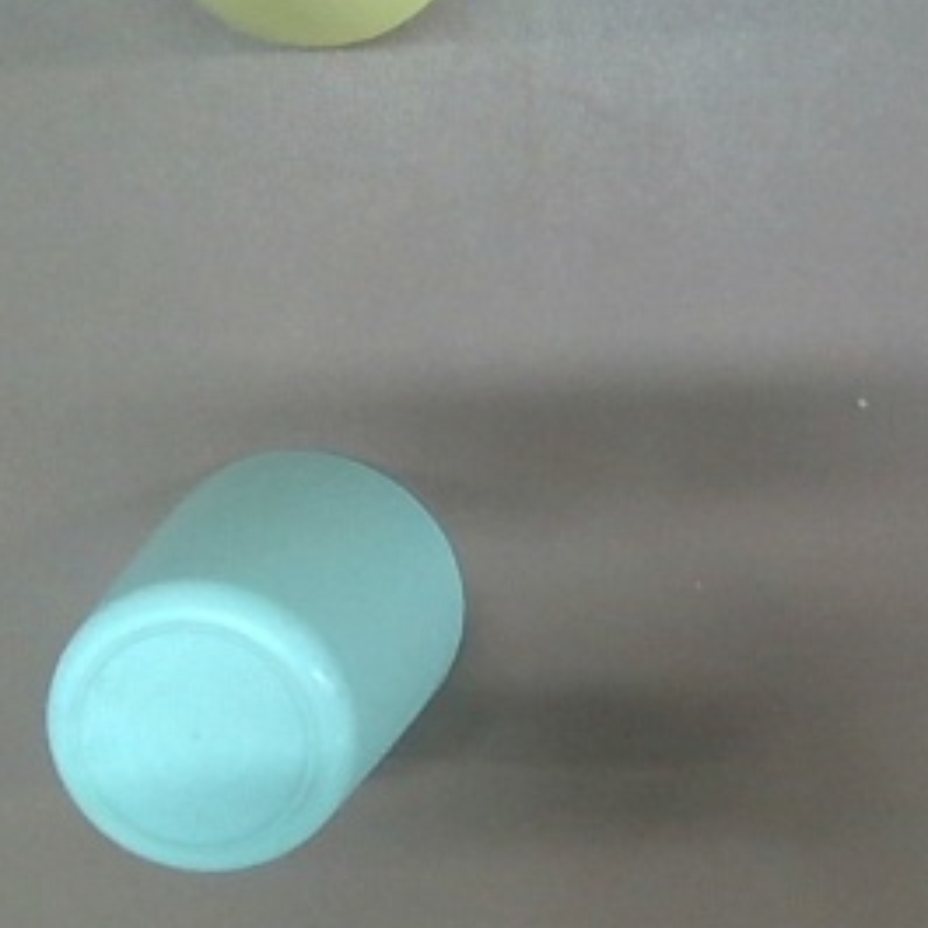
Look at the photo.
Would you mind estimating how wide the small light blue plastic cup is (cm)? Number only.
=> 5.9
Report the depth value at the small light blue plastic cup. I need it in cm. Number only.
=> 23.9
